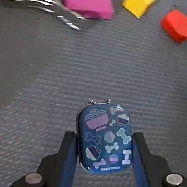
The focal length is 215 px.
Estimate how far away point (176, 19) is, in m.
0.287
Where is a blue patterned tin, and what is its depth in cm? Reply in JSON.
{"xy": [105, 142], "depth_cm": 10.6}
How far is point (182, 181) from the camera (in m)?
0.071
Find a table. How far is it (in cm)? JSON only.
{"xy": [36, 66], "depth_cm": 20.7}
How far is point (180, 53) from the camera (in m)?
0.282
